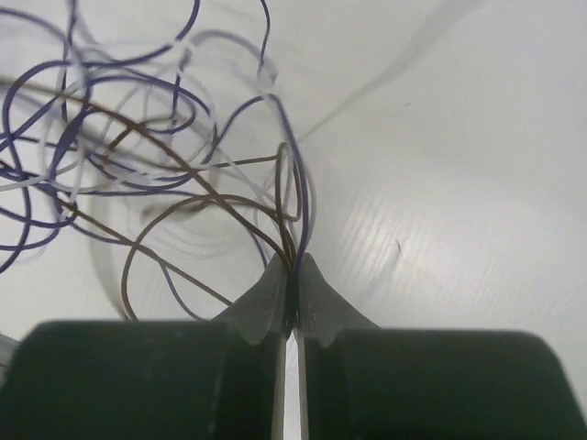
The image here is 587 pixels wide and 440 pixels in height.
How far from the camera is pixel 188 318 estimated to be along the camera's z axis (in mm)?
263

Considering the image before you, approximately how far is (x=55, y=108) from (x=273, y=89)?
167mm

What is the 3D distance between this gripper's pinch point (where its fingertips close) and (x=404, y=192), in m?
0.14

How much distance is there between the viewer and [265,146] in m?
0.26

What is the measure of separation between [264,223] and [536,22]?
0.24 m

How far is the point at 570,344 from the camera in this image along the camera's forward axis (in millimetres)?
248

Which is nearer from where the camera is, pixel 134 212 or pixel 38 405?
pixel 38 405

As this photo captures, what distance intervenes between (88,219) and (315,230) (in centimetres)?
17.1

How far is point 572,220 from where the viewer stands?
9.93 inches

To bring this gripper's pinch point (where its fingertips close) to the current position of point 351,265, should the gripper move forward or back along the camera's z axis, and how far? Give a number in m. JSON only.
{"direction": "forward", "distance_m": 0.108}

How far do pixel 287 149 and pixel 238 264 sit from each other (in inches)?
3.58

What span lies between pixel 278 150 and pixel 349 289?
11.3 centimetres

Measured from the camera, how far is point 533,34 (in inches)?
10.11

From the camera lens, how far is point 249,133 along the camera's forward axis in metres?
0.26

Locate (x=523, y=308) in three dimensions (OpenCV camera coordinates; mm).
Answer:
(159, 64, 251)

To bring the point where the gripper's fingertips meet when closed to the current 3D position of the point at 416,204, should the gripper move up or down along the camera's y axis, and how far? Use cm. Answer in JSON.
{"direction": "up", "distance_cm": 2.7}

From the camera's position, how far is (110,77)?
26.9 centimetres

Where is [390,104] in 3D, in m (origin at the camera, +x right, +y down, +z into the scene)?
(0.067, -0.082, 0.259)

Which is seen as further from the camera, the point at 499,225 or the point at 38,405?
the point at 499,225

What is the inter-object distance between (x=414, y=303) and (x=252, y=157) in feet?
0.52

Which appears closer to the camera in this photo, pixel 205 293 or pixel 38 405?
pixel 38 405

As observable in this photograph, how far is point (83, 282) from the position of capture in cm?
26.7

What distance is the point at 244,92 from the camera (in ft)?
0.87

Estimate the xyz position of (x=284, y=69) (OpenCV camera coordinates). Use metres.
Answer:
(-0.010, -0.109, 0.263)

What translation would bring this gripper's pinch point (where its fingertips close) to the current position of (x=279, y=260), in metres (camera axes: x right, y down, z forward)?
(-0.005, -0.002, -0.015)
